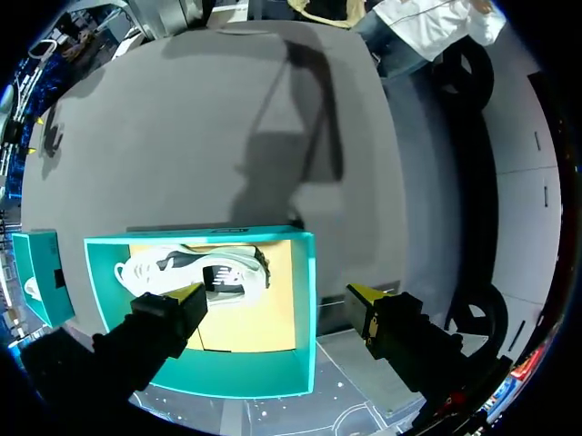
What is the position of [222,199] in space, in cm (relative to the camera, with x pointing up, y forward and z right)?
(3.4, 35.0, -11.8)

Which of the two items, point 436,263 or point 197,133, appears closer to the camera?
point 197,133

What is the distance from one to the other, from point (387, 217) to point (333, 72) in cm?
38.5

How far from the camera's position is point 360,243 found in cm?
38.6

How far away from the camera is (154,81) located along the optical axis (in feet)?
1.043

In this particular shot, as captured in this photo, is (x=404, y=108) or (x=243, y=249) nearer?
(x=243, y=249)

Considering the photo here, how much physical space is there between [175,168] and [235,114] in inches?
6.50

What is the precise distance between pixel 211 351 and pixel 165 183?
0.384 meters

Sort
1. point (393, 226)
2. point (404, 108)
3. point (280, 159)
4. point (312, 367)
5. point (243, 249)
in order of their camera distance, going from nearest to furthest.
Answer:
1. point (312, 367)
2. point (243, 249)
3. point (280, 159)
4. point (393, 226)
5. point (404, 108)

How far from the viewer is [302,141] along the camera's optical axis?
36.8 centimetres

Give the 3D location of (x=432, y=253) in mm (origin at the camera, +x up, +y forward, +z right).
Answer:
(-304, 1237, 1232)

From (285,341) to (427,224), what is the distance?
1443mm

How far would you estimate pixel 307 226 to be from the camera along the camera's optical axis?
1.217 ft

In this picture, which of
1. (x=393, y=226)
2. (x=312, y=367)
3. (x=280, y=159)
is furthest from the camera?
(x=393, y=226)

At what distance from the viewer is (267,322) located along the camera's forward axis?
35.8cm

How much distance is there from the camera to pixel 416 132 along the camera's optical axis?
1.217 m

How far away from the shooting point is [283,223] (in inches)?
14.37

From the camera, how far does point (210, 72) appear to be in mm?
338

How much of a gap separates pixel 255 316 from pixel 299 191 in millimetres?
269

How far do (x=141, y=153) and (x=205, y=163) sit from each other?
0.170 metres

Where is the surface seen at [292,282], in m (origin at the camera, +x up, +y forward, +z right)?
(-0.127, 0.364, 0.015)

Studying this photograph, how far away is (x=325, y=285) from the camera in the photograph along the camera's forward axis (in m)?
0.377
